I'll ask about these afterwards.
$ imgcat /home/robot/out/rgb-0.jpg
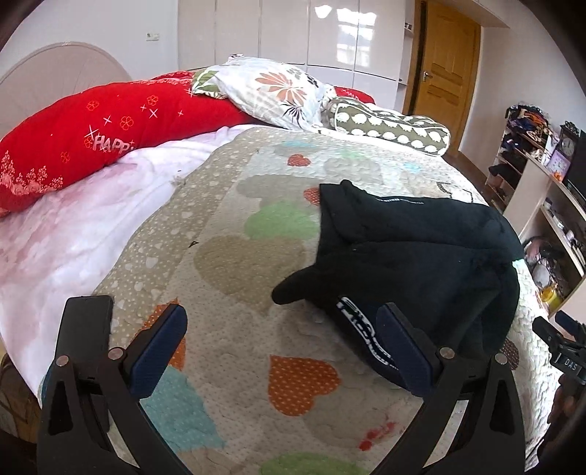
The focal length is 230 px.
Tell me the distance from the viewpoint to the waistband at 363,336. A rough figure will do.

0.16 m.

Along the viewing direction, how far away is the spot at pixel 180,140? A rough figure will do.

0.55 m.

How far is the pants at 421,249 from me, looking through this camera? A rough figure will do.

0.22 m.

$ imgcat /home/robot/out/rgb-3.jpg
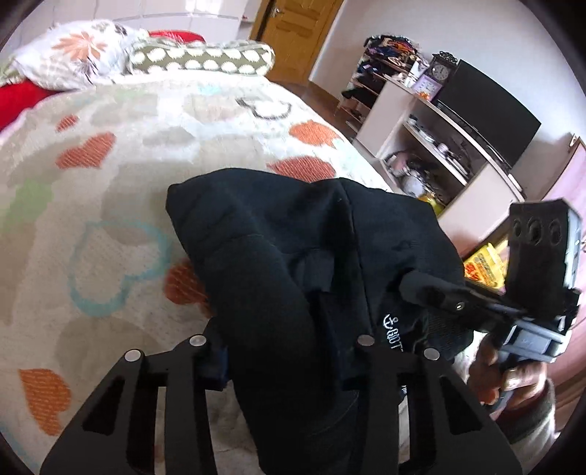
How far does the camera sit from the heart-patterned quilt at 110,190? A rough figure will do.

0.17 m.

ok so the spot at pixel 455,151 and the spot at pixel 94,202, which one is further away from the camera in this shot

The spot at pixel 455,151.

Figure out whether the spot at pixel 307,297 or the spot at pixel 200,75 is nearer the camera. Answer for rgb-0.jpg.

The spot at pixel 307,297.

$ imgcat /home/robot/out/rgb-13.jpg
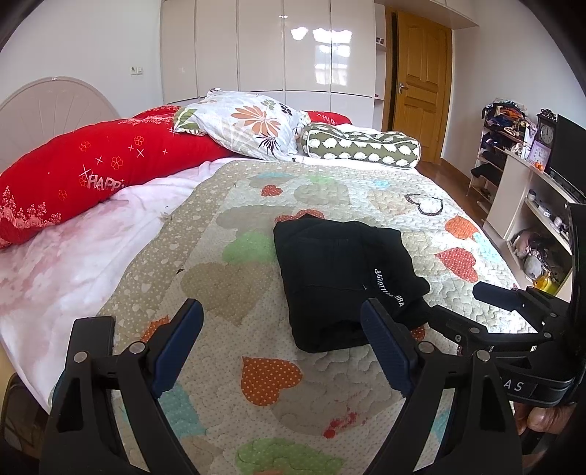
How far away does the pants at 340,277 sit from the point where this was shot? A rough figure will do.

0.24 m.

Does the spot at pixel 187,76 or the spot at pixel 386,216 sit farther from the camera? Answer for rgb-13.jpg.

The spot at pixel 187,76.

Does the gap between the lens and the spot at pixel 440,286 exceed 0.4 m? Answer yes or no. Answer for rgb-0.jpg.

No.

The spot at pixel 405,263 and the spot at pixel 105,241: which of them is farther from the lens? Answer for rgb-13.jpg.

The spot at pixel 105,241.

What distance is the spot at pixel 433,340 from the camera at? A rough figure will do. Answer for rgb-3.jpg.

0.11 m.

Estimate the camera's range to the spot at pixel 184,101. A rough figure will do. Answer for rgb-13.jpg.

1.84 m.

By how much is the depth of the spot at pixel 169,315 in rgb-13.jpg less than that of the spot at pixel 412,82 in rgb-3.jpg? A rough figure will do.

1.00 m.

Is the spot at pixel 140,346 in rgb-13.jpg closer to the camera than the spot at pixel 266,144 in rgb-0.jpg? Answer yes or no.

Yes.

